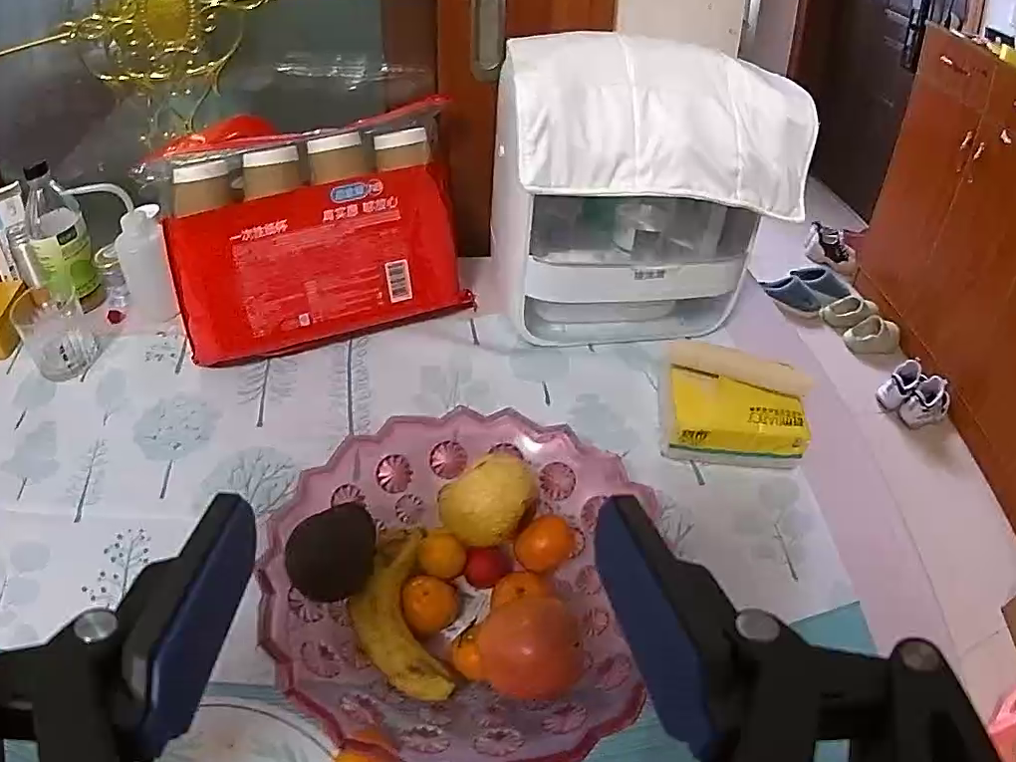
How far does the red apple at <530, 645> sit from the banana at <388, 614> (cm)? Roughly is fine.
~10 cm

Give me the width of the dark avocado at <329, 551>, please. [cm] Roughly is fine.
Looks like 6 cm.

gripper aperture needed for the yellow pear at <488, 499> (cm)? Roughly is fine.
Around 7 cm across.

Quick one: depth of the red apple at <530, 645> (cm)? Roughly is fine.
That's 32 cm.

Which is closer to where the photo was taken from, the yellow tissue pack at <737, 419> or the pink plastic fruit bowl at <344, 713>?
The pink plastic fruit bowl is the nearer one.

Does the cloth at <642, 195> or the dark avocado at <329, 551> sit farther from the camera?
The cloth is further away.

